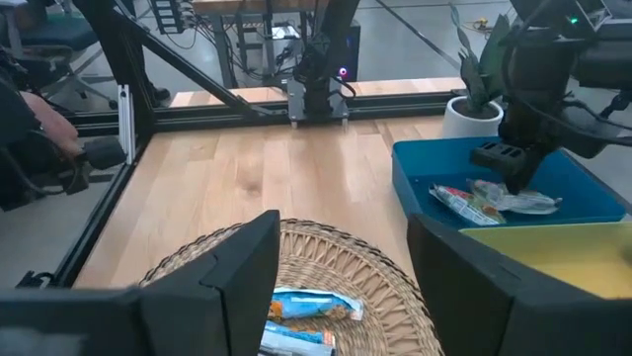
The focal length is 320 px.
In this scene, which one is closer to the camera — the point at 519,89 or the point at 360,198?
the point at 519,89

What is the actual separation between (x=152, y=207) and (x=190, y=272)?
0.505 meters

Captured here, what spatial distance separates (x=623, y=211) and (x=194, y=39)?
224.9cm

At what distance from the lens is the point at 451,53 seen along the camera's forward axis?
129.60 inches

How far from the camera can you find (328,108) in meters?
0.670

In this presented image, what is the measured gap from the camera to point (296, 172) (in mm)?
567

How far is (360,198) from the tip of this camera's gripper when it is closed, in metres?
0.412

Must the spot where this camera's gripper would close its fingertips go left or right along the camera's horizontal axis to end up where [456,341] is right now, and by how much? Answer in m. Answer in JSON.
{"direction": "right", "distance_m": 0.024}

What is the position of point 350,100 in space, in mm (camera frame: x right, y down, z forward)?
(79, -174, 723)

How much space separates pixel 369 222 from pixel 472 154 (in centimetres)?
17.0

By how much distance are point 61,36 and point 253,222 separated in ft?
10.881

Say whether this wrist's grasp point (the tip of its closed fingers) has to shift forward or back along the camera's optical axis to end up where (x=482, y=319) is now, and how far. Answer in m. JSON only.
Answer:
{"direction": "back", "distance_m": 0.043}

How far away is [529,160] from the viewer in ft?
1.286

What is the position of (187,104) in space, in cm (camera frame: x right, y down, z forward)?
(-31.8, -18.0, 78.3)

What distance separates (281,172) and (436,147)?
0.873ft

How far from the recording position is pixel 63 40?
8.080ft

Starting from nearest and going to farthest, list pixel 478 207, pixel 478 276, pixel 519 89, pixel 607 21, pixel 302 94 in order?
pixel 478 276, pixel 607 21, pixel 519 89, pixel 478 207, pixel 302 94

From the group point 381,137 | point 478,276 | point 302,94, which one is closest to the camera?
point 478,276

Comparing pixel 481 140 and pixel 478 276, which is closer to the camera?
pixel 478 276

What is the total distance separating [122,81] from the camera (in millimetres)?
602

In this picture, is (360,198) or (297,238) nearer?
(297,238)

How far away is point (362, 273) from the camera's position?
0.412 meters

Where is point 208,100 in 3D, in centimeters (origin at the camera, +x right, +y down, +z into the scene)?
(-26.7, -19.2, 79.3)

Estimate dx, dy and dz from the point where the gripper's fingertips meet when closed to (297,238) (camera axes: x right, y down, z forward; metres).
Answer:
(-0.036, 0.069, 0.339)

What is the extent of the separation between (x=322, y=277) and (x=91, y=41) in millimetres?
3138

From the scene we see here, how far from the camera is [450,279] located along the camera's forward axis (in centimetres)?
7.8

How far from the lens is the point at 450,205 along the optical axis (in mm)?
470
